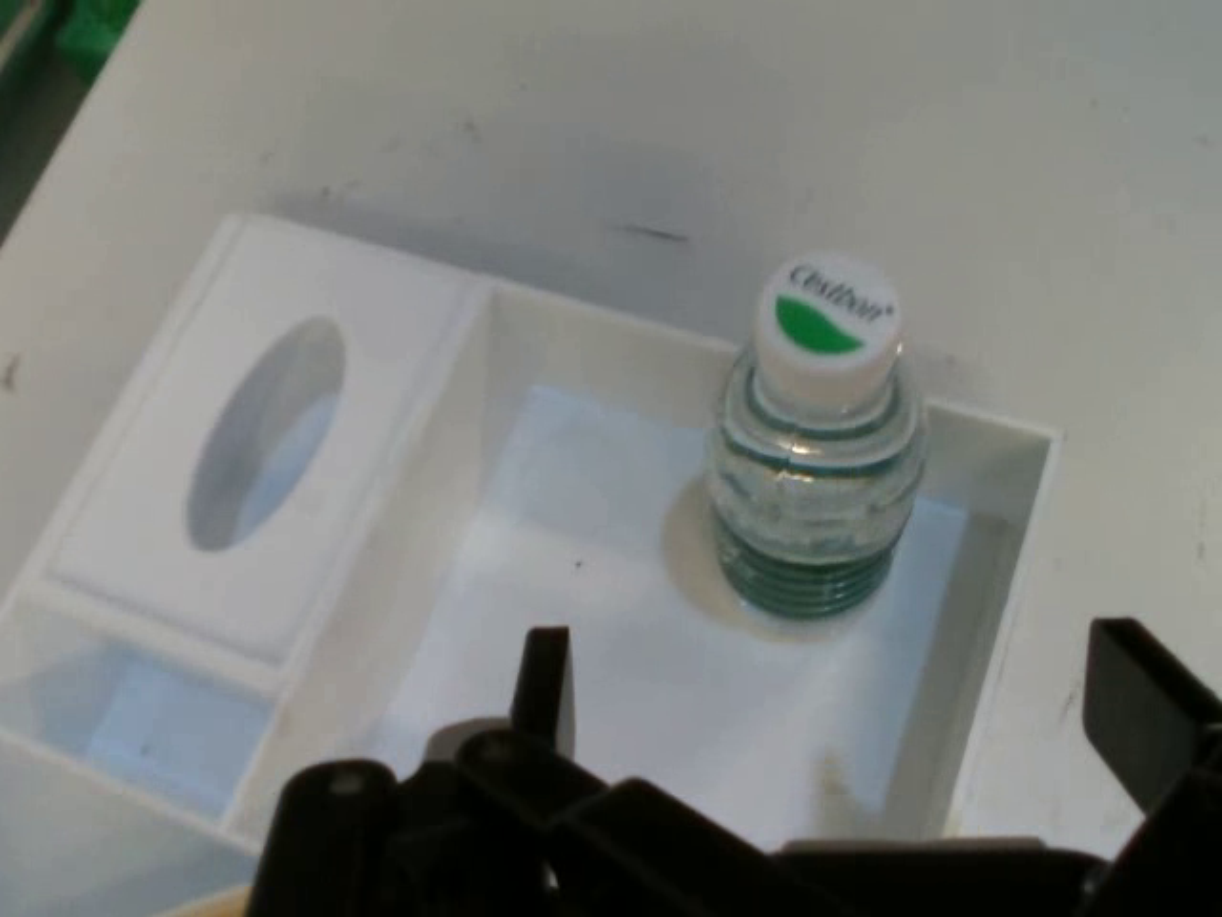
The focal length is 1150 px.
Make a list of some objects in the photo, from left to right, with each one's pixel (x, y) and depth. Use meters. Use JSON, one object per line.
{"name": "white plastic organizer box", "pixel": [329, 509], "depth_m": 0.379}
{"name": "clear plastic water bottle", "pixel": [818, 442], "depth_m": 0.285}

